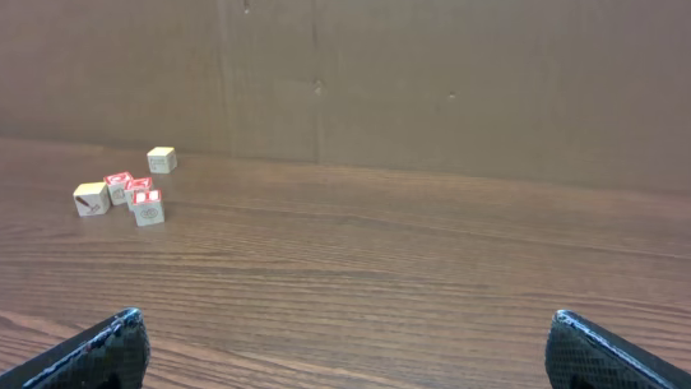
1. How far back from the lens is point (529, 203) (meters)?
0.533 metres
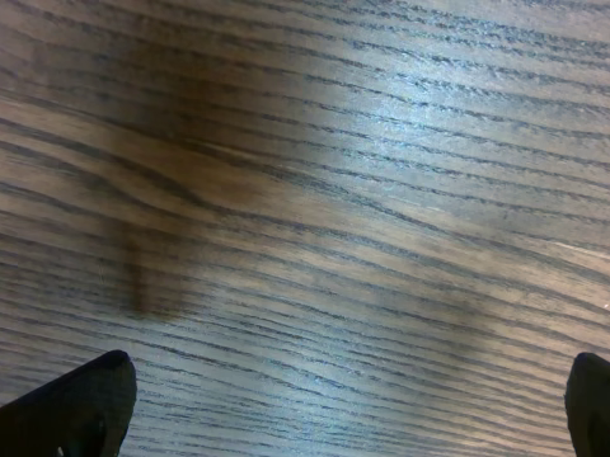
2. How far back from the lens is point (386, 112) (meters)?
0.103 metres
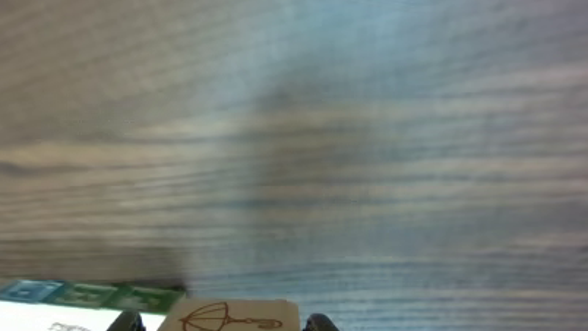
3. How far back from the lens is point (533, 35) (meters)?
0.203 metres
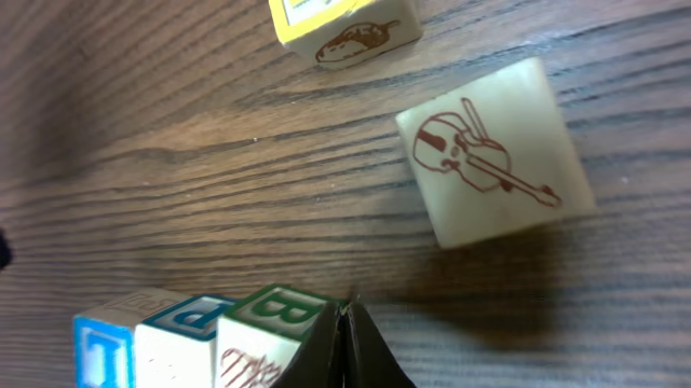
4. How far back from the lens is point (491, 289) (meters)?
0.098 metres
